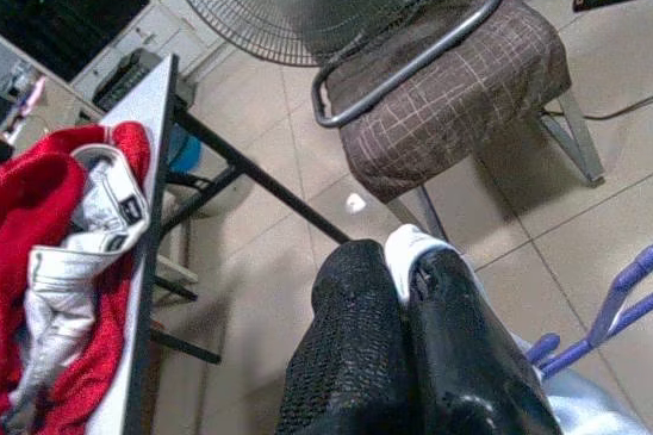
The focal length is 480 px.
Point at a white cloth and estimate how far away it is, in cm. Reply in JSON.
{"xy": [110, 218], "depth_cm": 57.0}
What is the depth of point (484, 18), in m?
0.851
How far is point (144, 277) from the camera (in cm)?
50.9
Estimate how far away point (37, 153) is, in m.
0.633
